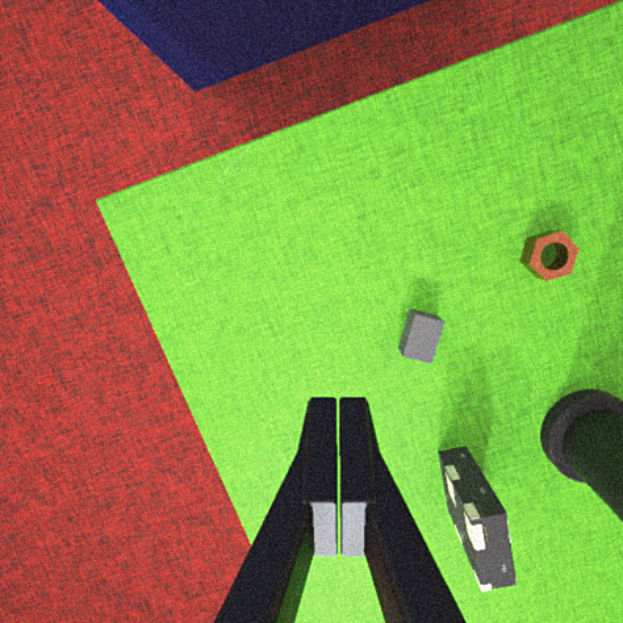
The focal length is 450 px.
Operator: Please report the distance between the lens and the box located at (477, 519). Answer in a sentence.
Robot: The depth is 34.3 cm.
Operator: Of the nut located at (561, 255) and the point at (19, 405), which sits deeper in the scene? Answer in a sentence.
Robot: I'd go with the point at (19, 405).
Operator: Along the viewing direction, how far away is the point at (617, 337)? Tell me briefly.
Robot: About 41.0 cm.
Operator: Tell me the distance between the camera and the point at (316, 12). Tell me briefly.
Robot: Roughly 87.6 cm.
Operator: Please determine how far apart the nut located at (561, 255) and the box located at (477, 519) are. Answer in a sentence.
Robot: My estimate is 23.4 cm.
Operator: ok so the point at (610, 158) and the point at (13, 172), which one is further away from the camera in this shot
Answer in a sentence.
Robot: The point at (13, 172) is further.
